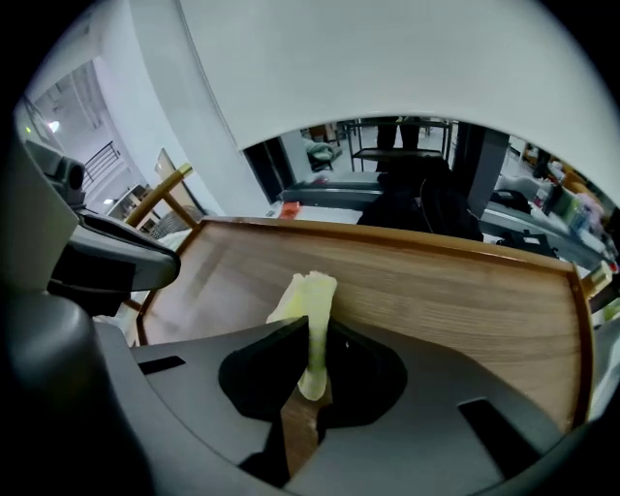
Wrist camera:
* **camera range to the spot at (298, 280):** 0.132 meters
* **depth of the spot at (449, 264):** 0.099 meters
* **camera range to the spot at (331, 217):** 0.625 meters
